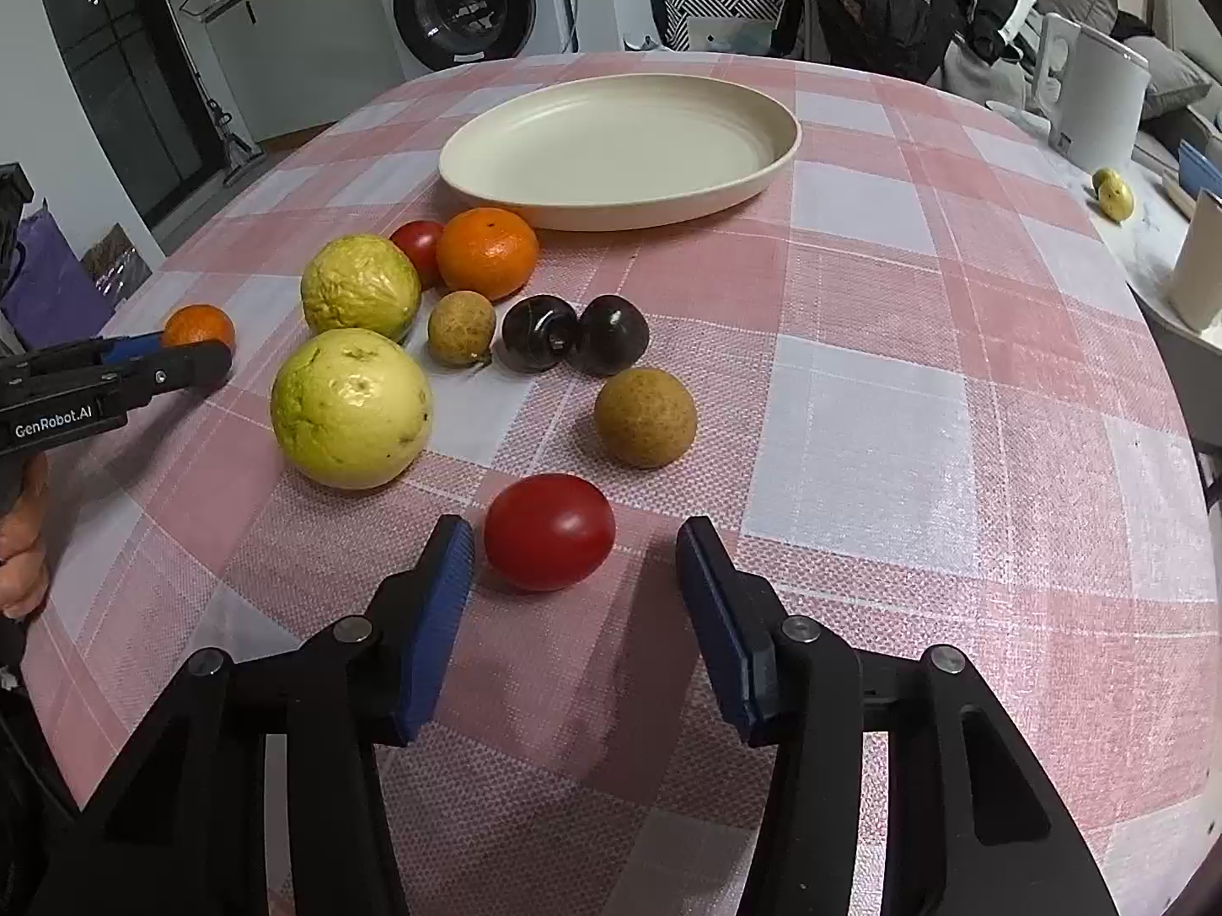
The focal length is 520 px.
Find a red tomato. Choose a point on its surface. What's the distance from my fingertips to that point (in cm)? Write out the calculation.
Where the fingertips would meet: at (574, 547), depth ≈ 12.9 cm
Red tomato: at (549, 531), depth ≈ 11.7 cm
Forward = object depth - fingertip depth = 11.7 - 12.9 = -1.2 cm
Right of the fingertips ≈ -0.6 cm
Down from the fingertips ≈ -0.8 cm
Distance = sqrt(forward^2 + right^2 + down^2) = sqrt((-1.2)^2 + (-0.6)^2 + (-0.8)^2) = 1.6 cm
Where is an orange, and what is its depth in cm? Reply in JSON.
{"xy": [199, 326], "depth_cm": 20.1}
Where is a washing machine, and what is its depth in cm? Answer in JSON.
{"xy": [477, 4], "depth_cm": 144.1}
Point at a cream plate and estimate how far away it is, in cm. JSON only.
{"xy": [620, 152], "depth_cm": 27.8}
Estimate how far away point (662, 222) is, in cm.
20.7
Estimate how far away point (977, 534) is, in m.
0.114
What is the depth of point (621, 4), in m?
1.362
